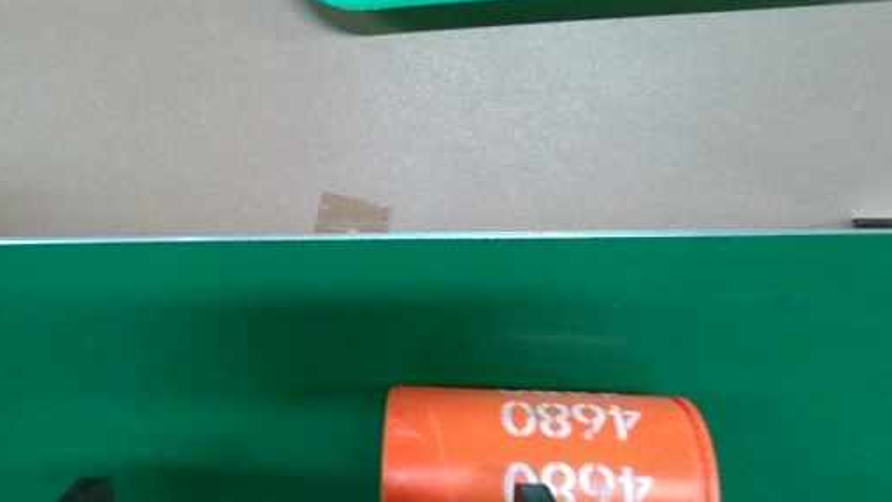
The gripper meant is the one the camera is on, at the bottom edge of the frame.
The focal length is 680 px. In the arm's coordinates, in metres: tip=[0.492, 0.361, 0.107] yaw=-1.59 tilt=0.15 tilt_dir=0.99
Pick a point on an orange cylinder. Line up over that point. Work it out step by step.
Orange cylinder: at (624, 460)
Going straight down, the gripper lands at: (346, 441)
Offset right in the picture ≈ 0.074 m
Offset up in the picture ≈ 0.007 m, ignoring height (the point only appears below the landing spot because of the viewpoint)
Picture right, in the arm's axes = (cos(yaw), sin(yaw)) = (cos(-1.59), sin(-1.59)) = (-0.019, -1.000)
Picture up, in the arm's axes = (-sin(yaw), cos(yaw)) = (1.000, -0.019)
Move = offset right × picture right + offset up × picture up = 0.074 × (-0.019, -1.000) + 0.007 × (1.000, -0.019) = (0.006, -0.074) m
Goal = tip + move = (0.492, 0.361) + (0.006, -0.074) = (0.498, 0.287) m
Distance to move = √(0.006² + (-0.074)²) = 0.074 m
Lined up to begin with (within 0.02 m)? 0.074 ≥ 0.02, so no
